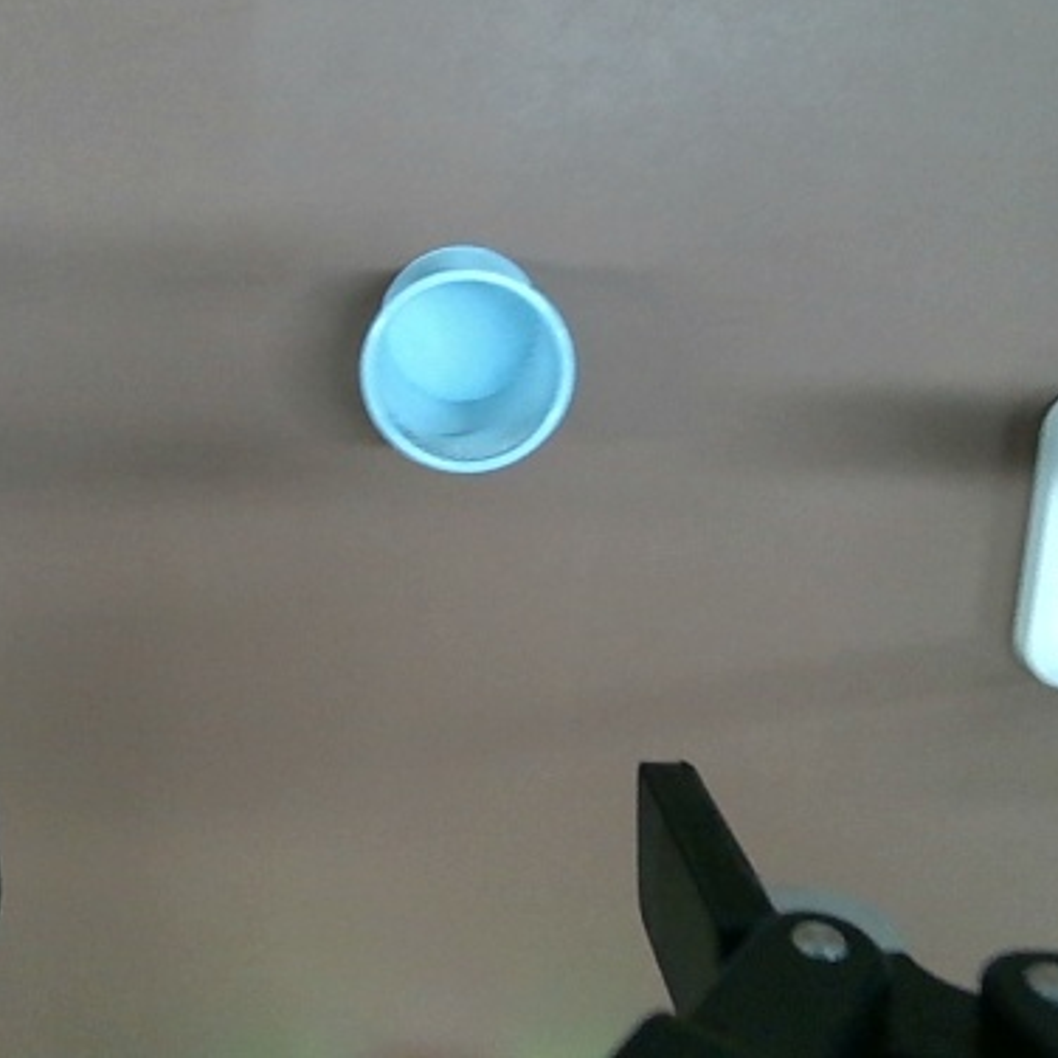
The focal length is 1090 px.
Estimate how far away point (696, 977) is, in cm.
12.0
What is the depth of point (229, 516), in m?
0.584
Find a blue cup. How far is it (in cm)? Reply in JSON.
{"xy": [465, 364], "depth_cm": 55.0}
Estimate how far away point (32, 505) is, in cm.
58.6
